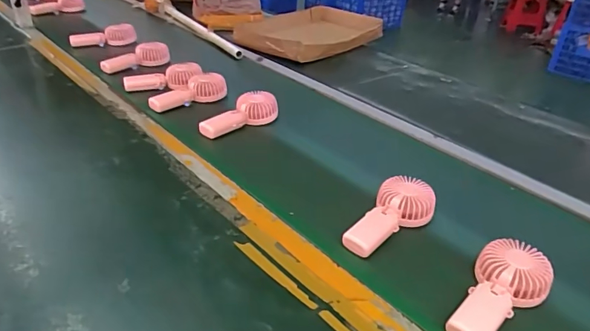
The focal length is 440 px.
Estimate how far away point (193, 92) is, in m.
0.978
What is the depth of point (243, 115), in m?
0.895
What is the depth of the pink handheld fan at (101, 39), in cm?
128.9
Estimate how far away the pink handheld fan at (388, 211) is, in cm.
65.7
